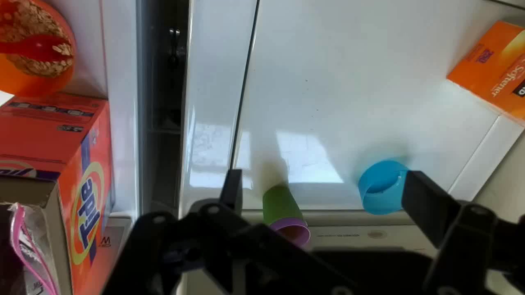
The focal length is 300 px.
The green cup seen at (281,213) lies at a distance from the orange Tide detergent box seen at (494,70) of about 40cm.
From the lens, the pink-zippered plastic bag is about 28cm away.
